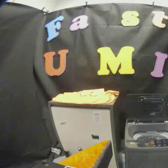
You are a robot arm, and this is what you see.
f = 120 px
What is the distance between the camera and the small grey top-loading washing machine at pixel <150, 160>?
1: 939 millimetres
2: 312 millimetres
3: 542 millimetres
4: 1630 millimetres
3
distance the beige cabinet at pixel <84, 134> and the small grey top-loading washing machine at pixel <150, 160>
1: 456 millimetres
2: 239 millimetres
1
Looking at this photo, what's the depth of the beige cabinet at pixel <84, 134>?
1: 677 millimetres
2: 428 millimetres
1
For this image, is the camera closer to the surface at <94, 135> or not, when compared with the yellow garment at pixel <87, 96>?
1: Yes
2: No
1
I'd like the distance from the camera to the surface at <41, 67>.
1: 3513 millimetres
2: 2243 millimetres
3: 1432 millimetres
3
